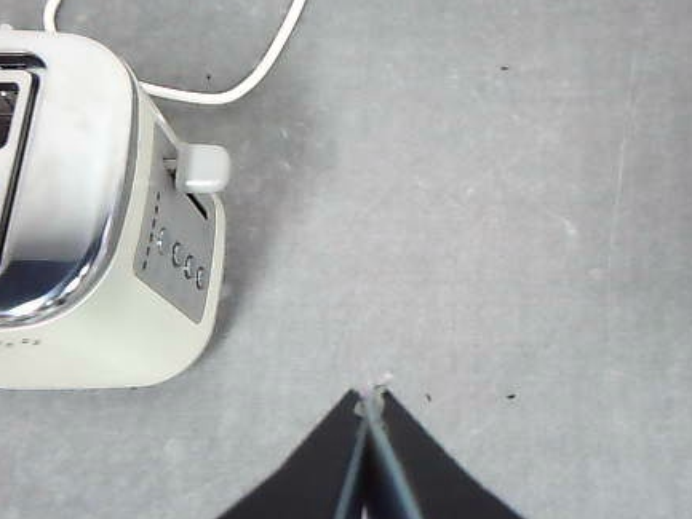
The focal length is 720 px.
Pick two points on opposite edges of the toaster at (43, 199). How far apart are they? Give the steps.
True size ≈ 20.1 cm
Edges: (43, 32), (43, 387)
Apparent size = 387 - 32 = 355 px
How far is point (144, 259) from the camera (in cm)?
35.2
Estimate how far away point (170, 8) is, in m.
0.575
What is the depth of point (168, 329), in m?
0.401
